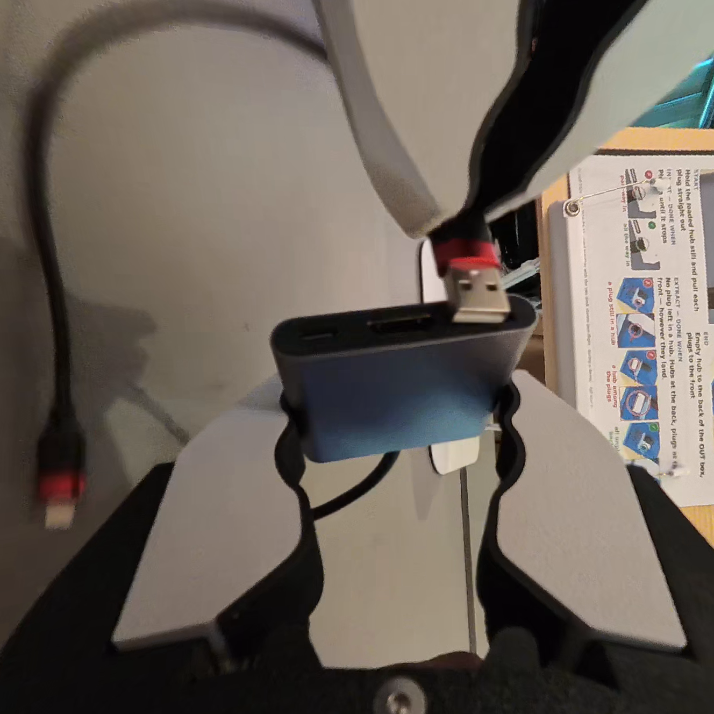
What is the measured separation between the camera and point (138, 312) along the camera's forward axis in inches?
6.40

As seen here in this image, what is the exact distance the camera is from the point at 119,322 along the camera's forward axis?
156 mm

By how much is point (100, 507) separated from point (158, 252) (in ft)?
0.298

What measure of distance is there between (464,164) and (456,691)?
0.249 feet

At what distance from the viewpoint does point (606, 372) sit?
320 millimetres

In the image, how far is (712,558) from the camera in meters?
0.061

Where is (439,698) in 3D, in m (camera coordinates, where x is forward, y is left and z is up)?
(0.045, -0.009, -0.039)

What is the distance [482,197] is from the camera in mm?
95

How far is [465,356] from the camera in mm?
98

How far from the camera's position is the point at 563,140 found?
0.076 meters

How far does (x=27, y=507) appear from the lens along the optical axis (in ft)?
0.409

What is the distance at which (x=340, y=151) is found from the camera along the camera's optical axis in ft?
0.993

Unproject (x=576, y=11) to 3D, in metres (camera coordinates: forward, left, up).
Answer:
(0.067, -0.033, 0.050)

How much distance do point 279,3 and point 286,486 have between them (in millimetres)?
281

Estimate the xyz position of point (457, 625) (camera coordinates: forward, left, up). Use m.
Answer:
(0.398, -0.102, -0.270)

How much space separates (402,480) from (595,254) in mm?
233

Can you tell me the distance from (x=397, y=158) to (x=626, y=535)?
73 mm
